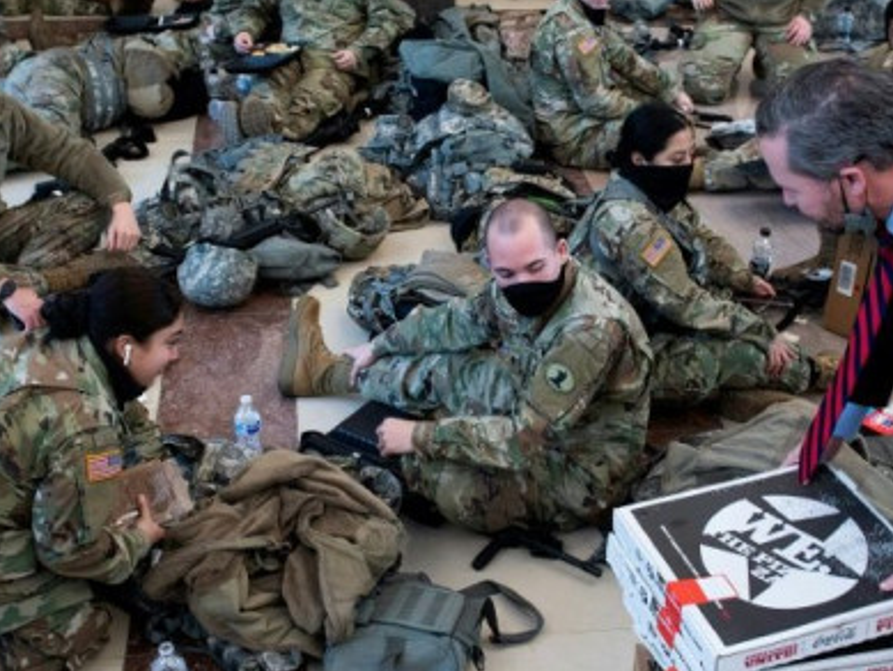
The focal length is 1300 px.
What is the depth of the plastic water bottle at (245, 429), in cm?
396.1
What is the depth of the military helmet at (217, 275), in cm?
485.9
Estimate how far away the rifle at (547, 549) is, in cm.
354.9
